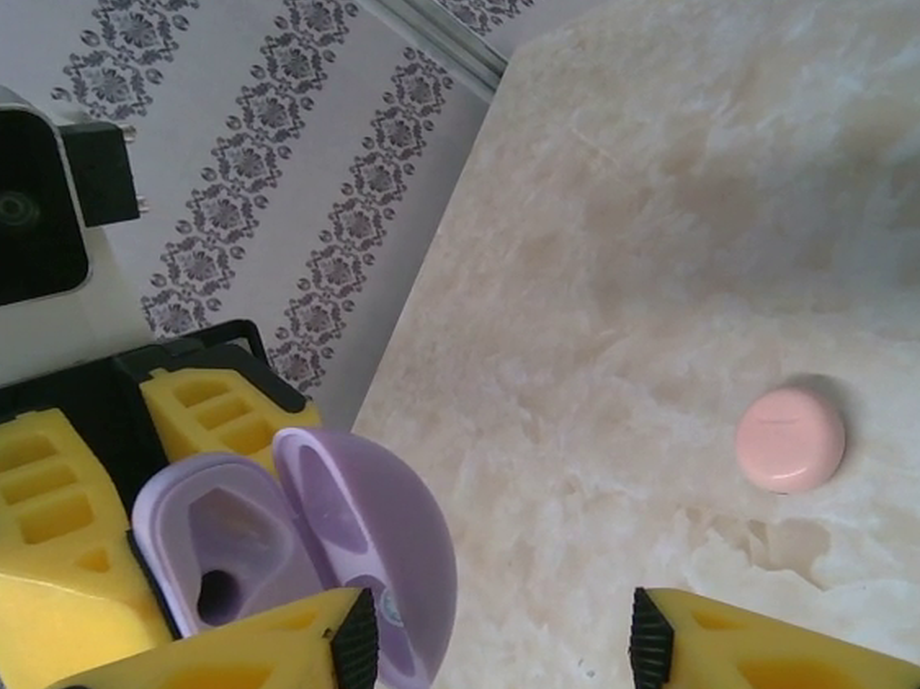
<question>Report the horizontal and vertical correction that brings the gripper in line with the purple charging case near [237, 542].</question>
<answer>left by 42mm and up by 6mm</answer>
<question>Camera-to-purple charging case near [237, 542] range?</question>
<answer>99mm</answer>
